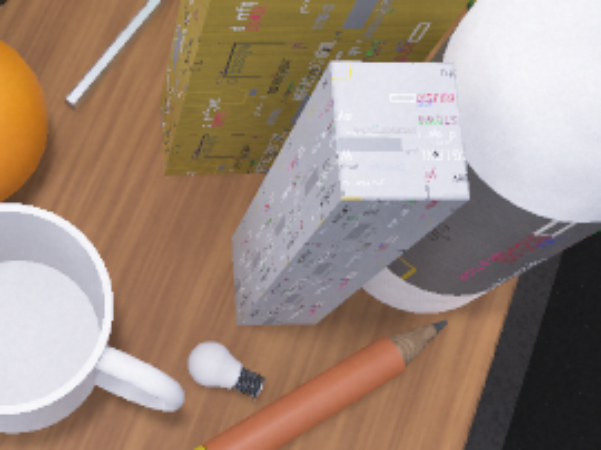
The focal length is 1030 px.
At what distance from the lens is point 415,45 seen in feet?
1.219

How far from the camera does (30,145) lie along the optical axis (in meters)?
0.421

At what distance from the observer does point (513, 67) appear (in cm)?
30.0

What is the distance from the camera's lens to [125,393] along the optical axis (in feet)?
1.410

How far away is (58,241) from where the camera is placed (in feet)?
1.337
